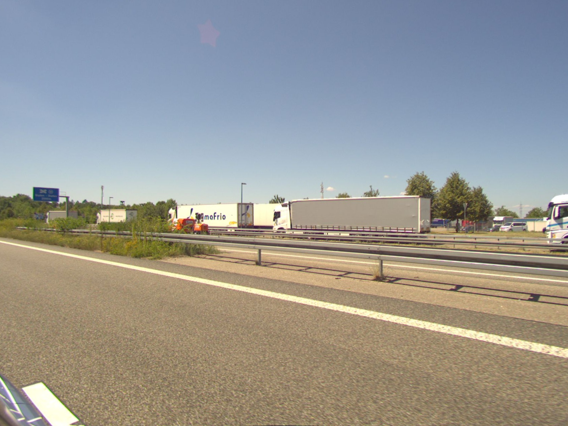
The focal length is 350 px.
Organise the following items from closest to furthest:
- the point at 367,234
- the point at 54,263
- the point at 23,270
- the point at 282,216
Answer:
1. the point at 23,270
2. the point at 54,263
3. the point at 367,234
4. the point at 282,216

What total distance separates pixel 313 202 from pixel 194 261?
987 inches

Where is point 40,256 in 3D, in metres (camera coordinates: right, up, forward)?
(-9.31, -1.62, 13.63)

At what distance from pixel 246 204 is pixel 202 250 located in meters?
30.5

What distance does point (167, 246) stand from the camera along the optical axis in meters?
13.3

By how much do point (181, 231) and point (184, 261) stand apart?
9.40 feet

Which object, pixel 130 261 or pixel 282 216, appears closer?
pixel 130 261

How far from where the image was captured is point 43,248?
17137 mm

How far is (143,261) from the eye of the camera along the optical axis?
38.5ft

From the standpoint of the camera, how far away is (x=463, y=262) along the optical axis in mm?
6591

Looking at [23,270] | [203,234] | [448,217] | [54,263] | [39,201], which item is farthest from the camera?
[39,201]

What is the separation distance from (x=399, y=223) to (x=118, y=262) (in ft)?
78.4

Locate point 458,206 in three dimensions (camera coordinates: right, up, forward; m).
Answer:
(23.68, 0.88, 47.77)

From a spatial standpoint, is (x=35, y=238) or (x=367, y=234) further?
(x=367, y=234)

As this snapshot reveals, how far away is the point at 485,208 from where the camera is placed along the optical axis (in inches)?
2363

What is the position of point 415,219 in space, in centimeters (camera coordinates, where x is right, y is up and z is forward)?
(1083, -50, 2893)

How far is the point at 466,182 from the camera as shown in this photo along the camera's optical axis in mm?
47357

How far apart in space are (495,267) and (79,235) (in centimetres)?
2020

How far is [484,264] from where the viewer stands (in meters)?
6.36

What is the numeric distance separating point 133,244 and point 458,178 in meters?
46.0

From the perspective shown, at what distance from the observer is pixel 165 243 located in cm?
1392

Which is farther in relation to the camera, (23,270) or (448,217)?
(448,217)

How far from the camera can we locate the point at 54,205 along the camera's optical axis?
3111 inches
